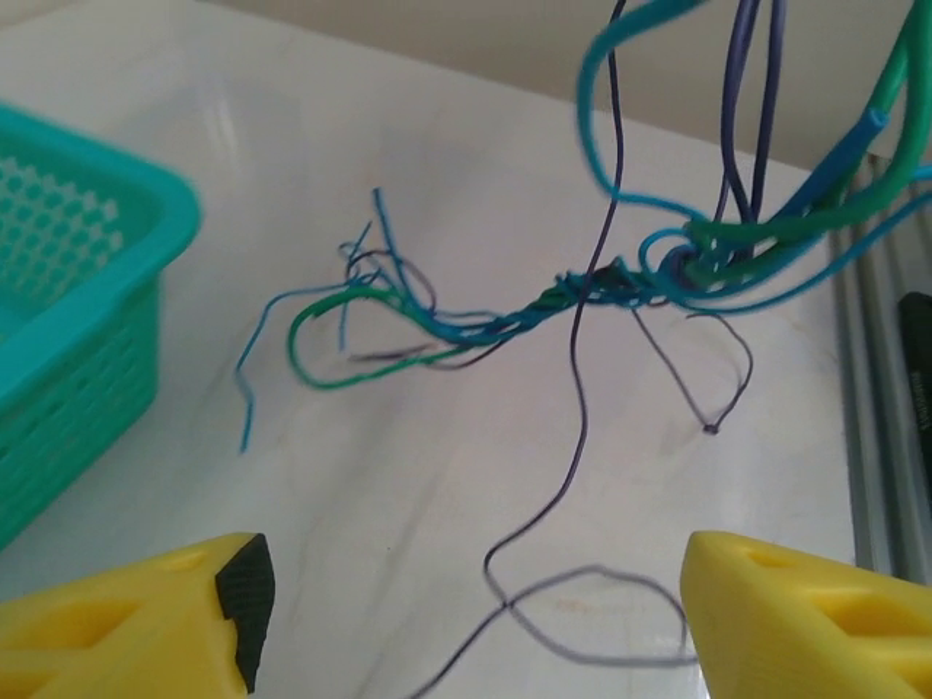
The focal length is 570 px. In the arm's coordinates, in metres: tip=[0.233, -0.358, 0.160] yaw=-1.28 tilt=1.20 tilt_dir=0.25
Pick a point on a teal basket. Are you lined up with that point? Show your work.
Teal basket: at (95, 219)
Where the gripper would land if lowered vertically: below the picture
Gap right in the picture ≈ -0.147 m
Gap up in the picture ≈ 0.156 m
Picture right, in the arm's axes = (cos(yaw), sin(yaw)) = (cos(-1.28), sin(-1.28)) = (0.287, -0.958)
Picture up, in the arm's axes = (-sin(yaw), cos(yaw)) = (0.958, 0.287)
Move = gap right × picture right + gap up × picture up = -0.147 × (0.287, -0.958) + 0.156 × (0.958, 0.287) = (0.107, 0.186) m
New position = tip + move = (0.233, -0.358) + (0.107, 0.186) = (0.340, -0.172) m
Distance to move = √(0.107² + 0.186²) = 0.215 m
Lined up (within 0.02 m)? 0.215 ≥ 0.02, so no
